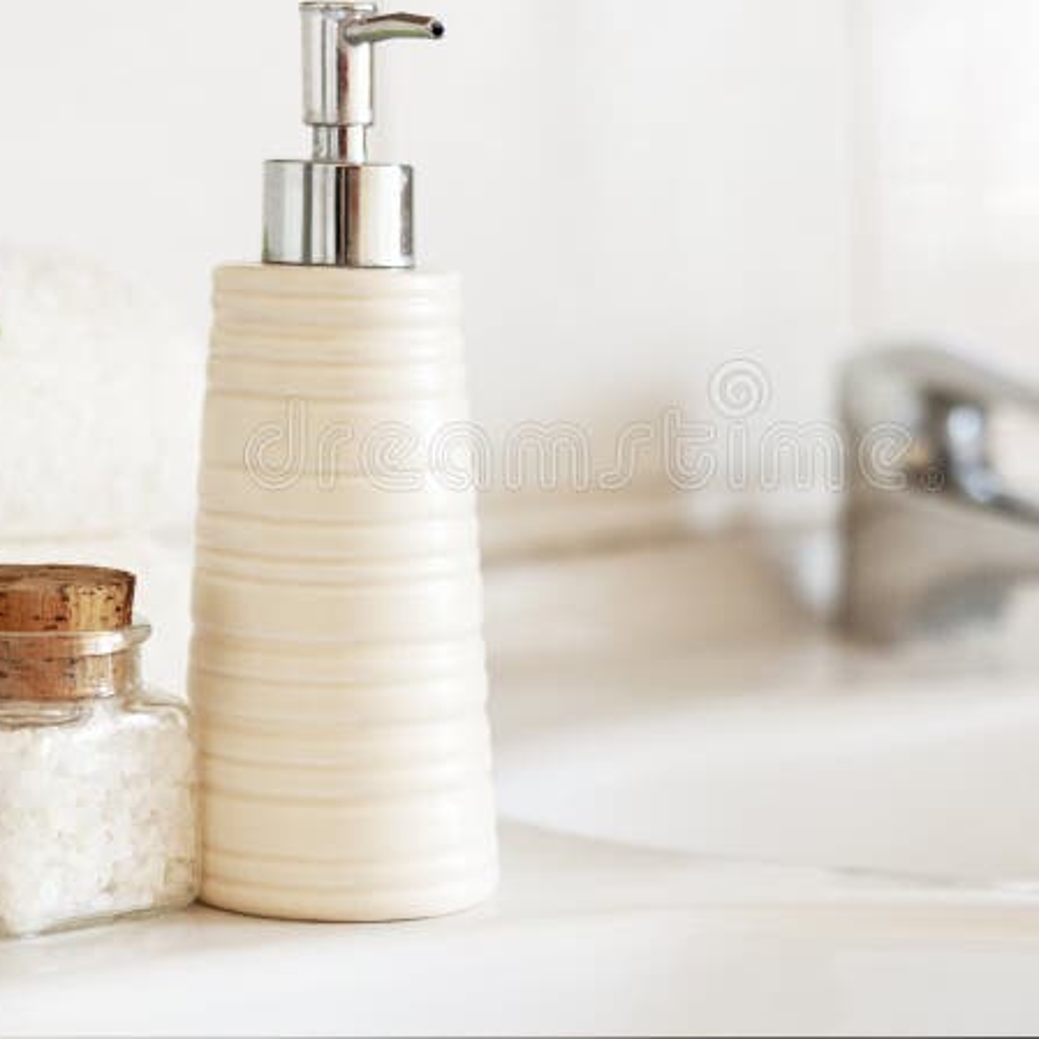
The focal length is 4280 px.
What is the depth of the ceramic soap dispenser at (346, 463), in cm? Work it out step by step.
Endpoints: (306, 1), (358, 925)
Actual size ≈ 20.5 cm
Size in the image = sqrt((358 - 306)^2 + (925 - 1)^2) = 925 px
Distance from the camera = focal length * actual size / size in the image = 4280 * 20.5 / 925 = 94.9 cm
